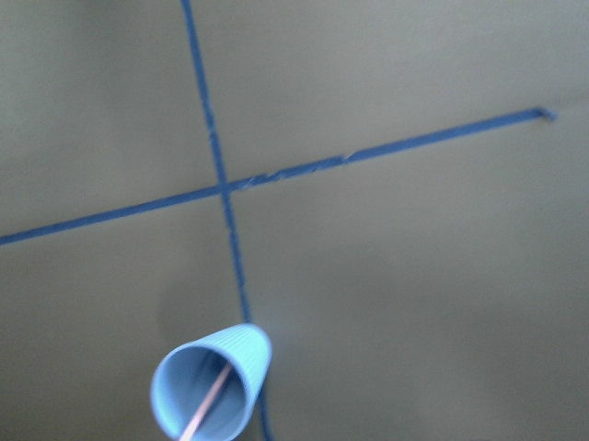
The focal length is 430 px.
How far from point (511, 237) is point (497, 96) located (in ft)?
0.418

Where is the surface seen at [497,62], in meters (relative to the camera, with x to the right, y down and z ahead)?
(0.180, -0.140, 0.378)

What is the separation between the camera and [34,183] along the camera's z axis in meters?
0.471

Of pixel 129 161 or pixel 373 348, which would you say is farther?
pixel 129 161

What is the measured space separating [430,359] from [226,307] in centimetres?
20.4

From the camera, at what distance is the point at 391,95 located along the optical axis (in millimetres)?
397

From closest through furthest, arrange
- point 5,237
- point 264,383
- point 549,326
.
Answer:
point 549,326, point 264,383, point 5,237

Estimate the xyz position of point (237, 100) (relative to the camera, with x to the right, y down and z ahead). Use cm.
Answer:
(-5.8, -11.9, 42.5)

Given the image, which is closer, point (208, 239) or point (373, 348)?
point (373, 348)

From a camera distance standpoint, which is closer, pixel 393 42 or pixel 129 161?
pixel 393 42

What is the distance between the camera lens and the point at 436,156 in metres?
0.391

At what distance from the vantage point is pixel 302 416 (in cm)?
42.3

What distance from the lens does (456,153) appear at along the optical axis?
15.27 inches

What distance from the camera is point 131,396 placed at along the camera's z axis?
18.00 inches

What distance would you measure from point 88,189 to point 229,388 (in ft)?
0.846

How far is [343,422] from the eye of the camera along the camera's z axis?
41.5 centimetres

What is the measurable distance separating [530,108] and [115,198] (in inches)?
16.29

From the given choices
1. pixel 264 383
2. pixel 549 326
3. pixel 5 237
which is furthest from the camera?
pixel 5 237

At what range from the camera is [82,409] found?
0.469 m

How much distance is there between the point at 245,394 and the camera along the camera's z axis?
37.8cm

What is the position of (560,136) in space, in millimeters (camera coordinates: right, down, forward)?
(231, -72, 371)

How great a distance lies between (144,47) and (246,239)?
0.745ft

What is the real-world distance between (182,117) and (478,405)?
1.311ft
